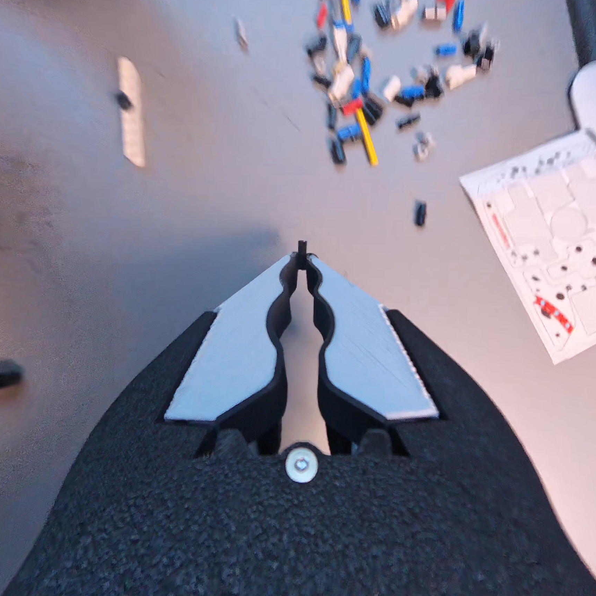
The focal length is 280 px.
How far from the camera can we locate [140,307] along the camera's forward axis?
171 millimetres

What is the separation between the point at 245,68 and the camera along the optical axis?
0.631 ft

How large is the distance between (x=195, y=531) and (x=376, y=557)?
2.8cm

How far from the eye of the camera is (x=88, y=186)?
0.178 meters

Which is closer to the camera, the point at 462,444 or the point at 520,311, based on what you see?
the point at 462,444

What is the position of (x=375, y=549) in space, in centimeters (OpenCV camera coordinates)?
(1.2, 3.8, 4.4)

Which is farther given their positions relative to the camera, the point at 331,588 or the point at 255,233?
the point at 255,233

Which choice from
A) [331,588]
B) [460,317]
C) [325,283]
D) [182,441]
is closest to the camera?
[331,588]

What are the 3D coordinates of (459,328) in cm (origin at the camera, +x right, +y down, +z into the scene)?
(10.3, 1.9, 17.8)

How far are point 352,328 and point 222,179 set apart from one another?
0.477 feet

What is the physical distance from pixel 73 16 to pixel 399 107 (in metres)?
0.238

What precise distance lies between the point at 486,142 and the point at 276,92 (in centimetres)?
15.5

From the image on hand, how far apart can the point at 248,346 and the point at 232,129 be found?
168mm

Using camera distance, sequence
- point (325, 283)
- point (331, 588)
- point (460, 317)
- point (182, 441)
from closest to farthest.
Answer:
point (331, 588) → point (182, 441) → point (325, 283) → point (460, 317)

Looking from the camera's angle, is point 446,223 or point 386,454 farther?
point 446,223

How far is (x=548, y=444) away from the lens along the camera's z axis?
0.171m

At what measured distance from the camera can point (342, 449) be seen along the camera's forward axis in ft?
0.542

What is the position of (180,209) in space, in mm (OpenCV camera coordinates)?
(-75, -58, 179)

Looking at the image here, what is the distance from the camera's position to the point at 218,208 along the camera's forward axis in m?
0.180

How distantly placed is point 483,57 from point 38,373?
35.8 centimetres

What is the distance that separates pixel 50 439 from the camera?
0.160m

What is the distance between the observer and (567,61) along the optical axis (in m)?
0.204

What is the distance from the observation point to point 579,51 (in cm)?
20.6
